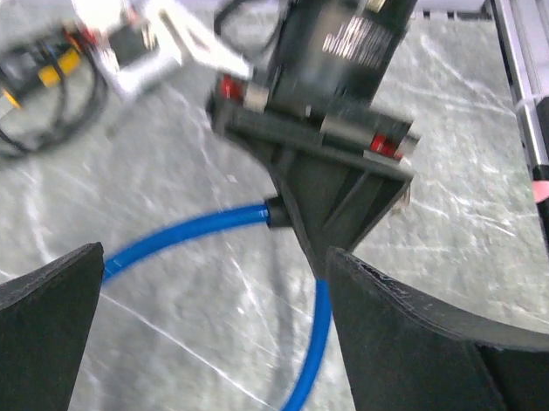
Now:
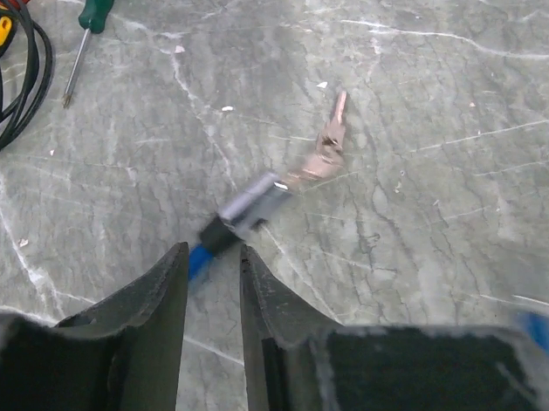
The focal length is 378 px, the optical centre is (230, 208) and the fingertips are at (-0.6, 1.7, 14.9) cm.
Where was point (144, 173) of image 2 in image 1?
[159, 206]
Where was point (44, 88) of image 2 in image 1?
[94, 118]
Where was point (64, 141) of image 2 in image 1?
[99, 163]
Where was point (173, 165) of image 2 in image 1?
[182, 206]
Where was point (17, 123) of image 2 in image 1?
[65, 137]
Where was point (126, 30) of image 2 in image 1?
[170, 97]
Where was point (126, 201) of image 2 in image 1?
[139, 221]
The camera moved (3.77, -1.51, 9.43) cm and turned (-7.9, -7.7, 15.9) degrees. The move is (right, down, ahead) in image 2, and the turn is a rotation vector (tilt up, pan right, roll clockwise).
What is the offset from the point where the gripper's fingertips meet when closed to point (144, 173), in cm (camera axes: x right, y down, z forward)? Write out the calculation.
In image 1: (159, 206)
Lens distortion: small
Corrected for the turn = (159, 206) rotated by (7.9, 7.7, -15.9) degrees = (205, 167)
Parallax in x = 205 − 144 = 61 px
Pixels from centre = 205 − 230 = -25 px
Depth = (focal length × move right − pixels from centre × move ahead) ÷ parallax = (378 × 3.77 − (-25) × 9.43) ÷ 61 = (1425.06 − (-235.75)) ÷ 61 = 1660.81 ÷ 61 = 27.2 cm
Right of the camera = (x − centre x) × depth ÷ focal length = (144 − 230) × 27.2 ÷ 378 = -6.2 cm
Down from the camera = (y − centre y) × depth ÷ focal length = (173 − 208) × 27.2 ÷ 378 = -2.5 cm
From the fingertips = (right, down, depth) − fingertips = (-6.2, -2.5, 27.2) − (-0.6, 1.7, 14.9) = (-5.6, -4.2, 12.3) cm
Would the fingertips close on that exact spot? no
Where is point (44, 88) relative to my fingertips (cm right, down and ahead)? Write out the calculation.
In image 1: (94, 118)
Lens distortion: small
Corrected for the turn = (94, 118) rotated by (7.9, 7.7, -15.9) degrees = (119, 101)
Parallax in x = 119 − 44 = 75 px
Pixels from centre = 119 − 230 = -111 px
Depth = (focal length × move right − pixels from centre × move ahead) ÷ parallax = (378 × 3.77 − (-111) × 9.43) ÷ 75 = (1425.06 − (-1046.73)) ÷ 75 = 2471.79 ÷ 75 = 33.0 cm
Right of the camera = (x − centre x) × depth ÷ focal length = (44 − 230) × 33.0 ÷ 378 = -16.2 cm
Down from the camera = (y − centre y) × depth ÷ focal length = (88 − 208) × 33.0 ÷ 378 = -10.5 cm
From the fingertips = (right, down, depth) − fingertips = (-16.2, -10.5, 33.0) − (-0.6, 1.7, 14.9) = (-15.6, -12.2, 18.1) cm
Would the fingertips close on that exact spot? no
